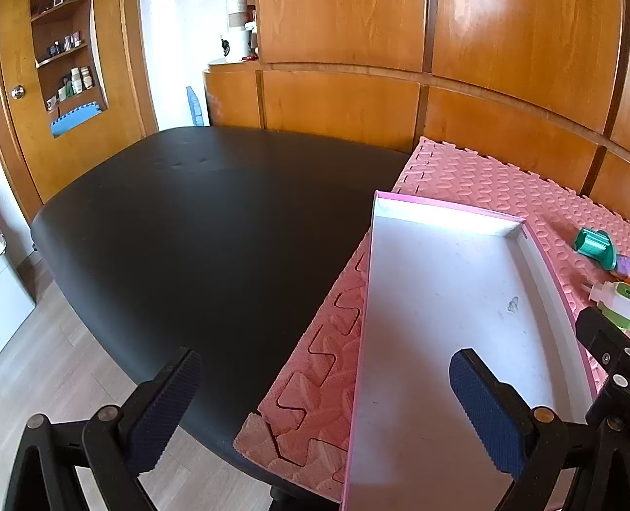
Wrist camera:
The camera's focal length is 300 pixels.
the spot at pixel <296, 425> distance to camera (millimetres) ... 168
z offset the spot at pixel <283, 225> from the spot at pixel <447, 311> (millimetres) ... 128
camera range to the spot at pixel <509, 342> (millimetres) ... 202
